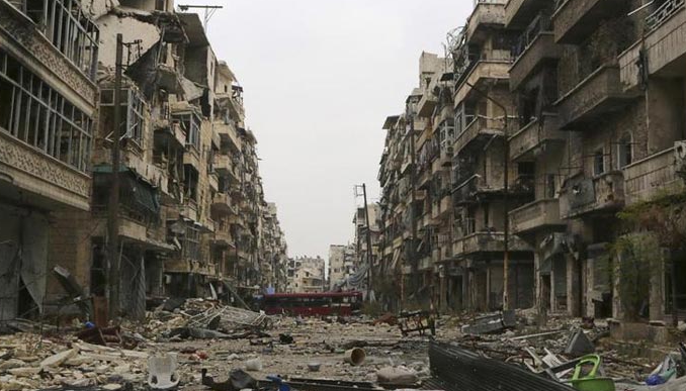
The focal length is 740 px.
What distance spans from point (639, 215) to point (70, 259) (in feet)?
70.0

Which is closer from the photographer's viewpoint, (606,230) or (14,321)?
(14,321)

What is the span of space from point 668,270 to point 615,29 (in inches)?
374

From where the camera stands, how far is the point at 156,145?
41.3 meters

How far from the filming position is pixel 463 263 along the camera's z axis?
50.4 m

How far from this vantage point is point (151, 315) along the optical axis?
3418cm

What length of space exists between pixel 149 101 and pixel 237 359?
22.1 meters

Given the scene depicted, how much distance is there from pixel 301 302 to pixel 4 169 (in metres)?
51.1

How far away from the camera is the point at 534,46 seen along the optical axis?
31478mm

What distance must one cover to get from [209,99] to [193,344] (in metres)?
35.7

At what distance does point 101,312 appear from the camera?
886 inches

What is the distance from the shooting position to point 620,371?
44.8ft

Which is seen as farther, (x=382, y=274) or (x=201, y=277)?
(x=382, y=274)

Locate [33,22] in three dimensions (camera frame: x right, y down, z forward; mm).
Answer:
(-7723, -4323, 18549)

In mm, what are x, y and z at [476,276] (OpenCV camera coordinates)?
(8459, 5146, 47363)

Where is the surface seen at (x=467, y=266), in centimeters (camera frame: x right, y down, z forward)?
(812, 460, 4842)

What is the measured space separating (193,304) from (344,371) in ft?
86.9

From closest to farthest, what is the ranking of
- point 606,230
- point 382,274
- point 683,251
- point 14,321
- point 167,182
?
point 683,251 → point 14,321 → point 606,230 → point 167,182 → point 382,274

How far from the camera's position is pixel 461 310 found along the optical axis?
44.4 m

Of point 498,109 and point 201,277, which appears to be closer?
point 498,109

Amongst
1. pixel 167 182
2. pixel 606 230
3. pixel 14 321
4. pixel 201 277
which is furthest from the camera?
pixel 201 277

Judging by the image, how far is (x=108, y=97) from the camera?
31709 mm

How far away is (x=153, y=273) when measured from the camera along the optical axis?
4301 centimetres
